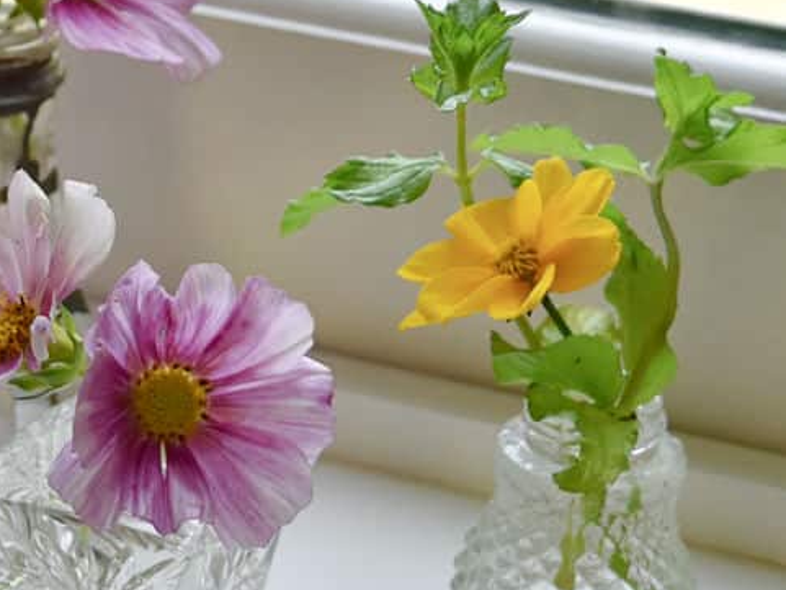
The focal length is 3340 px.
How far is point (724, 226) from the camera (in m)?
0.690
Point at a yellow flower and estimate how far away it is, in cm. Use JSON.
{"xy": [517, 249], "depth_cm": 61.1}
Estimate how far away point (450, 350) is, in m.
0.725
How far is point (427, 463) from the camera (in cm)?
72.1
